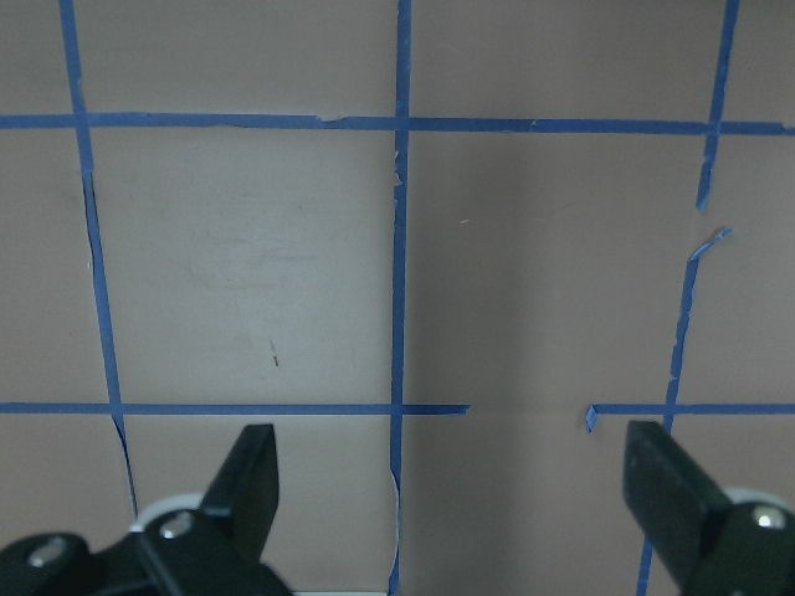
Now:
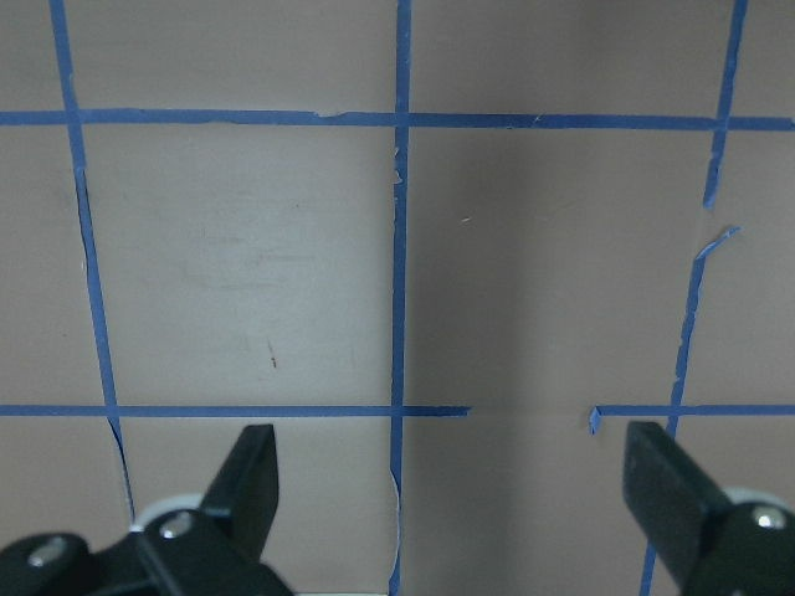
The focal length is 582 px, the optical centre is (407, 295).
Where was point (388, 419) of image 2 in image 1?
[387, 417]
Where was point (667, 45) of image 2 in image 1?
[660, 51]
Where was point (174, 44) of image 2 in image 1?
[181, 49]
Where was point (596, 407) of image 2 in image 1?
[593, 406]
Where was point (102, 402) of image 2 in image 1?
[106, 400]
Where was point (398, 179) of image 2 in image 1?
[398, 181]
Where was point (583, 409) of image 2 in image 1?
[580, 407]
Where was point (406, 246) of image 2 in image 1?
[406, 247]
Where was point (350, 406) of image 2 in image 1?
[351, 405]
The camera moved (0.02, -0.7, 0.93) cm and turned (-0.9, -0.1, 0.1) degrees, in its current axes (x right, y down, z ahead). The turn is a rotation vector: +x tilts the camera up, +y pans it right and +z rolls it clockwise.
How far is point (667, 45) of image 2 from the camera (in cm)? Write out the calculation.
Match in image 1: (660, 51)
Lens distortion: small
With the camera's turn undone = (660, 51) rotated by (0.9, 0.1, -0.1) degrees = (662, 40)
Parallax in x = 662 - 667 = -5 px, too small to triangulate
Depth: about 41.6 cm
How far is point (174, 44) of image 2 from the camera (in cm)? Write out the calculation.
Match in image 1: (181, 49)
Lens distortion: small
With the camera's turn undone = (181, 49) rotated by (0.9, 0.1, -0.1) degrees = (180, 39)
Parallax in x = 180 - 174 = 6 px, too small to triangulate
Depth: about 40.5 cm
